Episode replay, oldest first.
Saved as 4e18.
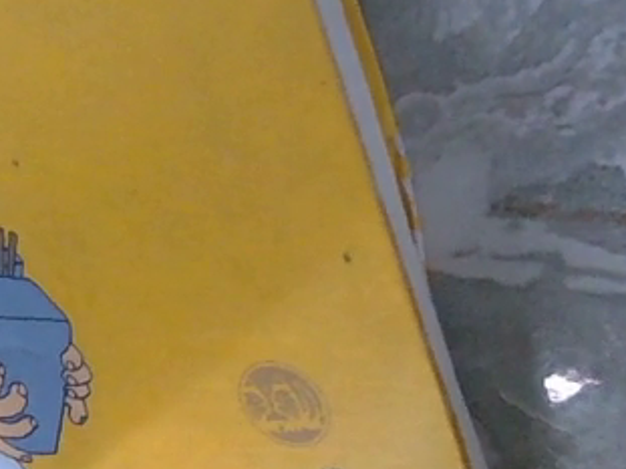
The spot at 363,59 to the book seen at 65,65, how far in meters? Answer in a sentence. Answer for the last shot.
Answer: It's about 0.027 m.
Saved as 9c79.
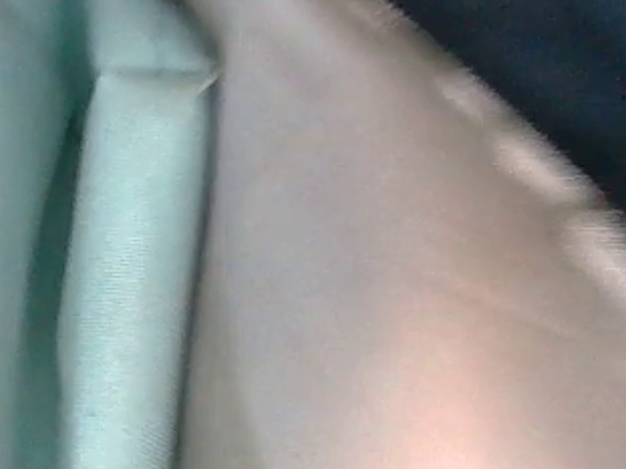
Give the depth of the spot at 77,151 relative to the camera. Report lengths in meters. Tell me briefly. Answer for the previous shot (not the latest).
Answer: Roughly 0.075 m from the viewpoint.
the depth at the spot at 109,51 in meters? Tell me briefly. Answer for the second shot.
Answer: Roughly 0.177 m from the viewpoint.
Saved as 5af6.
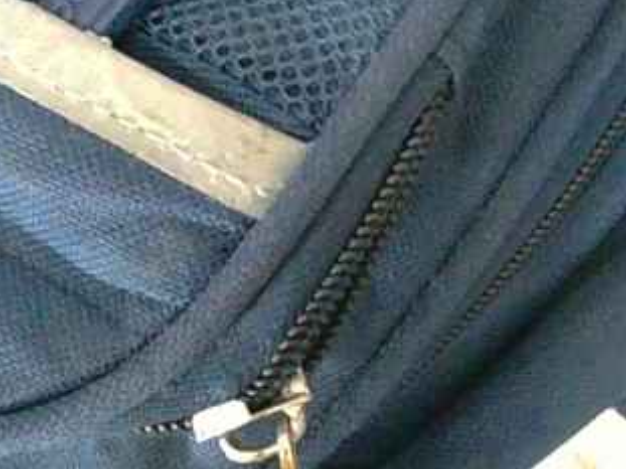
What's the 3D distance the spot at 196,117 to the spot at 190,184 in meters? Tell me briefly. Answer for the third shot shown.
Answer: ~0.007 m
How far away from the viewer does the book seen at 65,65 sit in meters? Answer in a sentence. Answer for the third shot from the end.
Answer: It's about 0.071 m away.
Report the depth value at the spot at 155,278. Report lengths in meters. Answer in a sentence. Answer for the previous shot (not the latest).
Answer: It's 0.183 m away.
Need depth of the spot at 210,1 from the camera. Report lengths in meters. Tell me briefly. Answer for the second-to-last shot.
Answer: 0.186 m or so.
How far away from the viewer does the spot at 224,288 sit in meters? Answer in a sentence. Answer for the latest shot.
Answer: It's about 0.082 m away.
